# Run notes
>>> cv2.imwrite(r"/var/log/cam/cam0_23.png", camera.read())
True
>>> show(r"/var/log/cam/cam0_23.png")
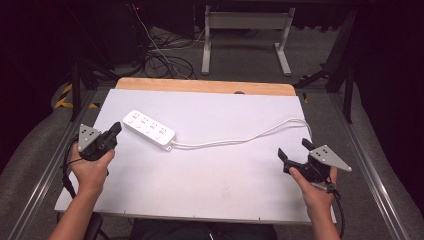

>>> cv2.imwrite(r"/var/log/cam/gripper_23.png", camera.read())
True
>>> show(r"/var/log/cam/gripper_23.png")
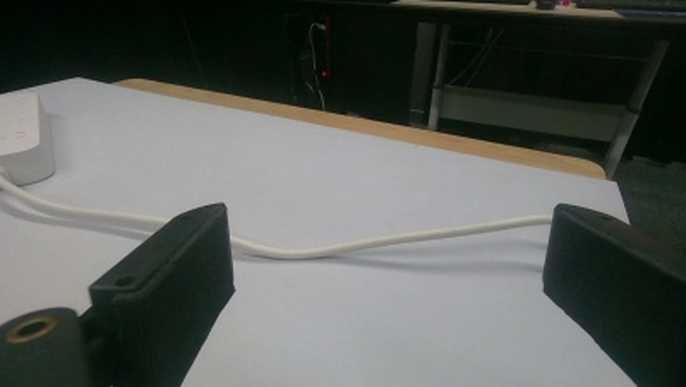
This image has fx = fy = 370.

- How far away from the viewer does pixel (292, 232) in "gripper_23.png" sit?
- 28.6 cm
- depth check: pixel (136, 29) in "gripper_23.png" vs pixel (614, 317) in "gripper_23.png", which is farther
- pixel (136, 29) in "gripper_23.png"
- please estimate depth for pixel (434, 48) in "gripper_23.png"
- 164.9 cm
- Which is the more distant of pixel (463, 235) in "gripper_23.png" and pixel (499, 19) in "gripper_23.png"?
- pixel (499, 19) in "gripper_23.png"
